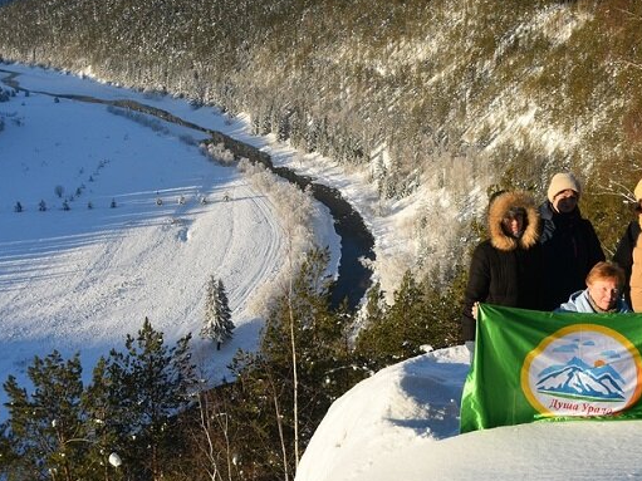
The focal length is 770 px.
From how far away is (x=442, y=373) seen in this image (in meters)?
7.73

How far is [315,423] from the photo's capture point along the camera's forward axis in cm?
1546

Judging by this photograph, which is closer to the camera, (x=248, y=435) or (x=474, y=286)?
(x=474, y=286)

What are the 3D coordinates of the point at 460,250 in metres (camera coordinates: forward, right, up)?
(37.82, 6.83, -0.48)

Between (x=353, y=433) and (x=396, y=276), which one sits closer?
(x=353, y=433)

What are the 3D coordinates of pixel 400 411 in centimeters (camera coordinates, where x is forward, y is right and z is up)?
(672, 69, -148)

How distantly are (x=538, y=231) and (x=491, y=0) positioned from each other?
75.5 meters

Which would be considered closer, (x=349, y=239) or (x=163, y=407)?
(x=163, y=407)

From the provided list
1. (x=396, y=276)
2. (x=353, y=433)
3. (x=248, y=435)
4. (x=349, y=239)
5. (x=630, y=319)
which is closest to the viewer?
(x=630, y=319)

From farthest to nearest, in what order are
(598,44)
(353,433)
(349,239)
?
(598,44)
(349,239)
(353,433)

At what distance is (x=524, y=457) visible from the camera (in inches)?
204

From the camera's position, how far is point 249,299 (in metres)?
38.6

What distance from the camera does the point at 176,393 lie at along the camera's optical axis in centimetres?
1890

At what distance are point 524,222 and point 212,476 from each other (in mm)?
8295

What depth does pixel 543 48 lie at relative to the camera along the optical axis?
64424 mm

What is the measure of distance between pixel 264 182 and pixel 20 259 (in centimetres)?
1903

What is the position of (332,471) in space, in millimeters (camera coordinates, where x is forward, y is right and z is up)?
(6556, 96, -1945)

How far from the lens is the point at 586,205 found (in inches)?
645

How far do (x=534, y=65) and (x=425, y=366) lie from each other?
59753 millimetres

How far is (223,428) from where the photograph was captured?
1585cm

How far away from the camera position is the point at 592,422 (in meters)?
5.69

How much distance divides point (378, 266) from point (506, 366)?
116ft

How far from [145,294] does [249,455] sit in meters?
26.0
